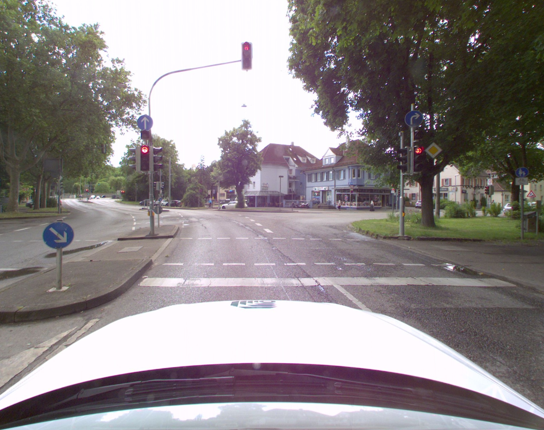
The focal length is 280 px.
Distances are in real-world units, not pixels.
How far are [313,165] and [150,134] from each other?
46.5 metres

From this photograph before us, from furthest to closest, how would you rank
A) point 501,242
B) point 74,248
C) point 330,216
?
point 330,216, point 501,242, point 74,248

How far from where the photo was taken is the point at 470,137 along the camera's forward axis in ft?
48.5

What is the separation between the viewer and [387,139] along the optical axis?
15002 millimetres

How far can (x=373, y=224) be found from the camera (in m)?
16.8

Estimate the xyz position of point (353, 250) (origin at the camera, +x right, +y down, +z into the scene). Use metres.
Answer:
(2.32, 1.00, 8.32)

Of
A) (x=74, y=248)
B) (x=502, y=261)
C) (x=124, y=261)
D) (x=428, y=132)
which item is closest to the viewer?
(x=124, y=261)

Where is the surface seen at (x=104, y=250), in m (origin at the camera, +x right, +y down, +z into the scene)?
(-4.98, 1.03, 7.86)

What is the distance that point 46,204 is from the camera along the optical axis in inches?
1554

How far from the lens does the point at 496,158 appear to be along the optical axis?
24538 mm

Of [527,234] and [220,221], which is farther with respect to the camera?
[220,221]

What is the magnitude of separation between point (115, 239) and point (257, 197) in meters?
48.3

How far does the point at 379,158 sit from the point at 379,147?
2.87ft

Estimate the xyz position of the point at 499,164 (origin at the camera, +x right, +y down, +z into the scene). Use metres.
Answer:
(19.44, -4.38, 25.17)

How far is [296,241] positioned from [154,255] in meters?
4.72

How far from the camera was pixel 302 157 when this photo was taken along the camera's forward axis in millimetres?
62023

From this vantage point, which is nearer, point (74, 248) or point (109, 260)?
point (109, 260)

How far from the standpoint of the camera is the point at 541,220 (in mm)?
14692

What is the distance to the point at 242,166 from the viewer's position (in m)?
36.6

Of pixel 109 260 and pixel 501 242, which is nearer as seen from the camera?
pixel 109 260

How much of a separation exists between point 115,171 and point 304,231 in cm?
5047

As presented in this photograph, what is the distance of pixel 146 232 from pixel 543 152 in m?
29.6

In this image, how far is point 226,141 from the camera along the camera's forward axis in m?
35.5
